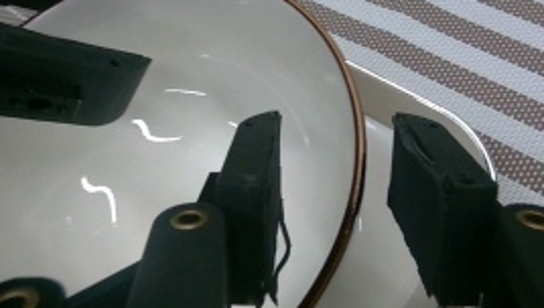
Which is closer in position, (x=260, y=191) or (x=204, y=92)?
(x=260, y=191)

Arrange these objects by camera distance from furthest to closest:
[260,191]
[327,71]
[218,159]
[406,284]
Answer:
[218,159]
[406,284]
[327,71]
[260,191]

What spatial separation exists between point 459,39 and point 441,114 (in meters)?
0.050

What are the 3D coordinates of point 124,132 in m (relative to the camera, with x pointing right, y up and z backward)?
(-0.051, 0.008, -0.157)

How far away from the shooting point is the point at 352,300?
0.487 ft

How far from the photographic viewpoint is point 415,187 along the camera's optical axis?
0.083 metres

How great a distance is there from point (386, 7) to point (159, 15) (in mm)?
111

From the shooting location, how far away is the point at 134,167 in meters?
0.163

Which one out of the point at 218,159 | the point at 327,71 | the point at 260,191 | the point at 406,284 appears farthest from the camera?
the point at 218,159

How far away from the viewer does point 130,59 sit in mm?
100

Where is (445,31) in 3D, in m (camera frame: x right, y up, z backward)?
(0.075, 0.053, -0.182)

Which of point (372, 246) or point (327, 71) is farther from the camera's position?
point (372, 246)

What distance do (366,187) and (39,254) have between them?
0.104 metres

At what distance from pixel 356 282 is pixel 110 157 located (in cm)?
9.4

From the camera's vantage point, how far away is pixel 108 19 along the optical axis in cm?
12.2

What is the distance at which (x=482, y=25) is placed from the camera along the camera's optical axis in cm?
18.0

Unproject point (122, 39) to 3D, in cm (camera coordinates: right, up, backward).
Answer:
(-4.4, 3.4, -13.0)

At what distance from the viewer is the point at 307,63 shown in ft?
0.408

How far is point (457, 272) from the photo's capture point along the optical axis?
0.244ft

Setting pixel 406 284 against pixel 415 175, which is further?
pixel 406 284

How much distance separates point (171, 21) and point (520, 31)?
143mm

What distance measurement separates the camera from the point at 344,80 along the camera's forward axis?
0.321ft

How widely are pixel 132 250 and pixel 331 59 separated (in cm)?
9.5
